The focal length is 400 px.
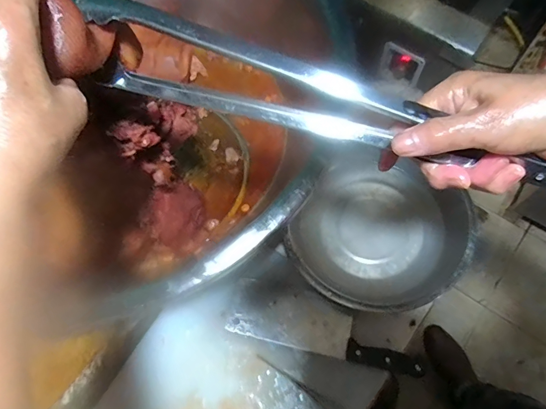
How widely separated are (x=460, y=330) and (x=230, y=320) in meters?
0.909

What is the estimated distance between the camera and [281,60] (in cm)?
27.4

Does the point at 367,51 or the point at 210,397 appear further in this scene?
the point at 367,51

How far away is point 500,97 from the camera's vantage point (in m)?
0.244

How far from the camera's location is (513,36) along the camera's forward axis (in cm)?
160.2

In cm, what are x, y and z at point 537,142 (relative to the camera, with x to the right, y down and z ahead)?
(16.5, -3.9, 24.0)

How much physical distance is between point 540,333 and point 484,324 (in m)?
0.174

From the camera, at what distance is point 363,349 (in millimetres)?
561

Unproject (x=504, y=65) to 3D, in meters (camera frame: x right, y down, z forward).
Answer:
(1.012, -0.609, 1.688)

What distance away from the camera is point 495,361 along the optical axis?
3.812 feet

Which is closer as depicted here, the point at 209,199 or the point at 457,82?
the point at 457,82

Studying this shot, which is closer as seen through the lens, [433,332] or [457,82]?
[457,82]

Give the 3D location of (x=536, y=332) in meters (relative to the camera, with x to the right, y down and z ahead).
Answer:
(0.820, 0.399, 1.201)

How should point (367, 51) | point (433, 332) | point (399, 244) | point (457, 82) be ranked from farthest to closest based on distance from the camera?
point (367, 51)
point (433, 332)
point (399, 244)
point (457, 82)

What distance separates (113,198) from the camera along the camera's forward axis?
590 millimetres

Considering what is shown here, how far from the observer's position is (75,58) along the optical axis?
252 millimetres

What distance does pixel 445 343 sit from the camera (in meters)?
1.180

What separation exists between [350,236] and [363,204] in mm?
61

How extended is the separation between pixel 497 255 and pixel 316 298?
3.140 feet

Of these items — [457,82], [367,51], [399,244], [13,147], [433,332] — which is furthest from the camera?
[367,51]

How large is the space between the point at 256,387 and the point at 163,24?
491mm

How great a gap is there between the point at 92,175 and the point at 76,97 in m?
0.362

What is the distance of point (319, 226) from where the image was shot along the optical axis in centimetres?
64.6
